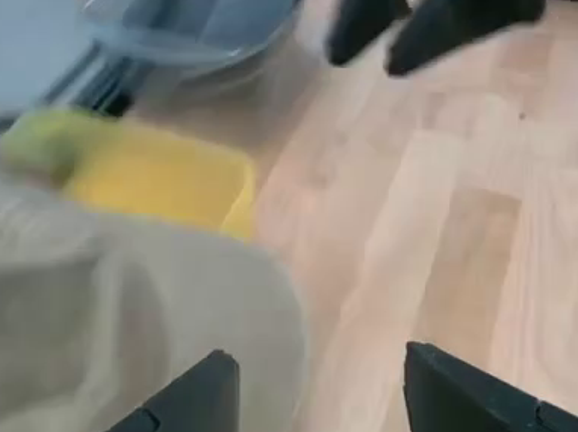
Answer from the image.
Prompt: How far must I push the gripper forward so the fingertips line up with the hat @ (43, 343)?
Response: Around 74 mm.

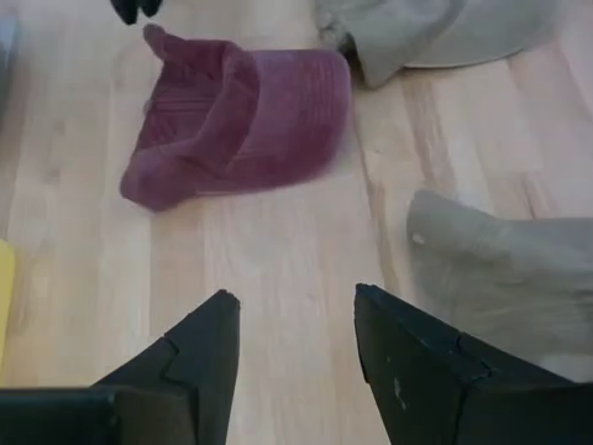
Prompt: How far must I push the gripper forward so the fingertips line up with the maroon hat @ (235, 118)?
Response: Around 226 mm.

